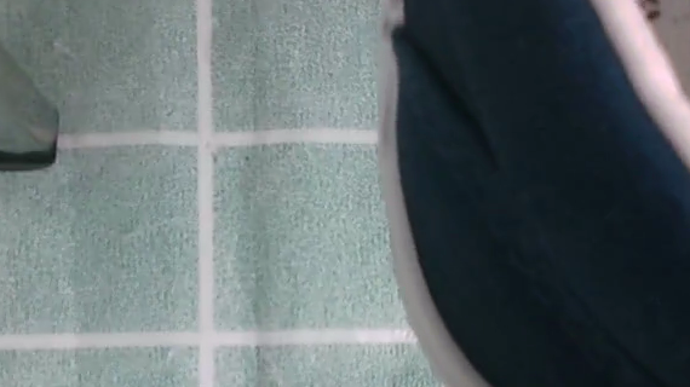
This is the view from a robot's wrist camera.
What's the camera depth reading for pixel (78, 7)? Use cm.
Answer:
~22.2 centimeters
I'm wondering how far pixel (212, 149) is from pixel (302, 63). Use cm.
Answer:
~2.5 centimeters
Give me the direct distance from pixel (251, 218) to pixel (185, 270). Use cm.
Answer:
~1.6 centimeters
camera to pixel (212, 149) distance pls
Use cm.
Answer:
~21.8 centimeters
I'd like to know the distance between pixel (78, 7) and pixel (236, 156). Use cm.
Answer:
~4.4 centimeters
